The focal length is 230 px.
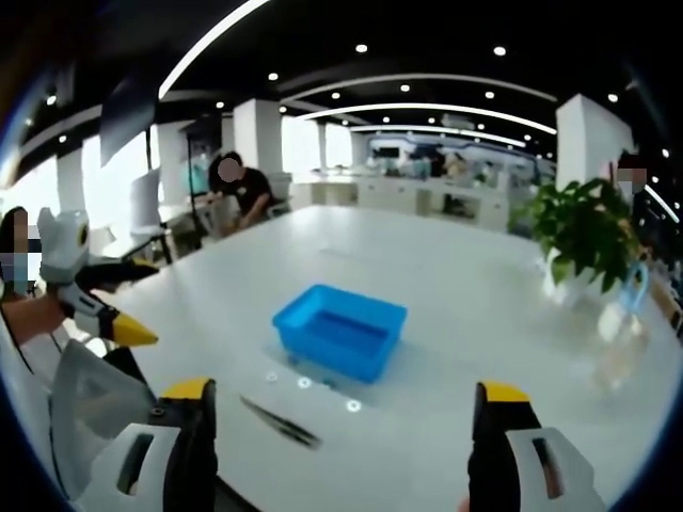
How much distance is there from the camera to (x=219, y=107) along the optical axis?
110.64 inches

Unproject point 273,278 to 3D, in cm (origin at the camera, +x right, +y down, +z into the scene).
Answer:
(-17.2, 1.9, 53.3)

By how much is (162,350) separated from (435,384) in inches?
18.18

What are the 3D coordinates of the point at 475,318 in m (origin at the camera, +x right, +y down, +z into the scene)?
(0.254, 0.092, 0.382)

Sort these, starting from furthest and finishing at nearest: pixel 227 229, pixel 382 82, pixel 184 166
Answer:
pixel 382 82
pixel 227 229
pixel 184 166

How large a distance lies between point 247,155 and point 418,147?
3.837 m

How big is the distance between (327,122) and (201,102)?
10.846ft

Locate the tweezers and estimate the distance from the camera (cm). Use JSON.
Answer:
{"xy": [280, 421], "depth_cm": 22.1}

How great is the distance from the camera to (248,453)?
0.176 meters

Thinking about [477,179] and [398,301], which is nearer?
[398,301]

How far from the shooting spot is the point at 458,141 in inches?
173.46

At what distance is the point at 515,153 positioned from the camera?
3723 mm

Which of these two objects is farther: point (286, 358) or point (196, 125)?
point (196, 125)

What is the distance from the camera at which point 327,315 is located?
0.401 meters

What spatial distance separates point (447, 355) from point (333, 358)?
177 mm

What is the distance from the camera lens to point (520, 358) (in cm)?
27.5

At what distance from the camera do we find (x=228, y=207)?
92.91 inches

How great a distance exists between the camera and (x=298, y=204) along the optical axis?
10.446ft
